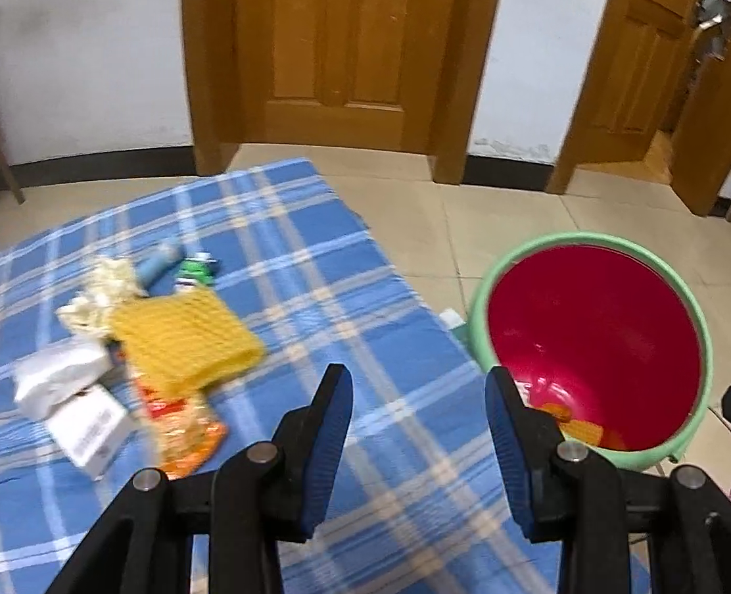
Camera-to-pixel (674, 440) range? A rough figure will do. Tell me briefly.
Answer: The camera depth at pixel (674, 440) is 235 millimetres.
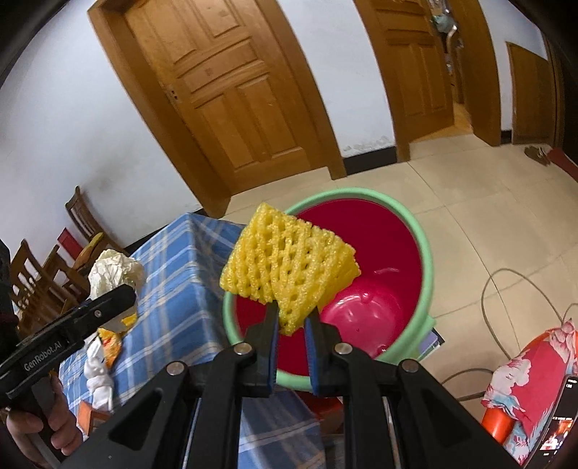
Camera-to-pixel (313, 164) range? A rough figure will do. Tell me briefly.
Answer: The camera depth at pixel (313, 164) is 1461 millimetres.
